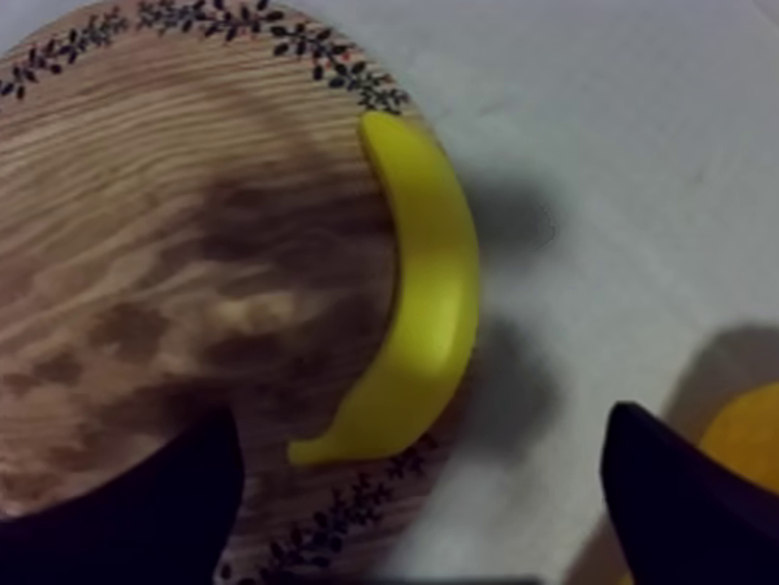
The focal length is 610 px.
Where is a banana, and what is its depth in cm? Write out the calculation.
Position in the image: (419, 311)
Edges: (367, 457), (437, 143)
Size in the image = √((437 - 367)² + (457 - 143)²) = 322 px
Actual size ≈ 12.8 cm
Distance from the camera = focal length × actual size / size in the image = 610 × 12.8 / 322 = 24.2 cm
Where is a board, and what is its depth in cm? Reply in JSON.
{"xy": [94, 280], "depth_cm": 23.8}
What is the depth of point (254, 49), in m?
0.255
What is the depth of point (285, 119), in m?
0.256
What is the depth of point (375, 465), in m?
0.242
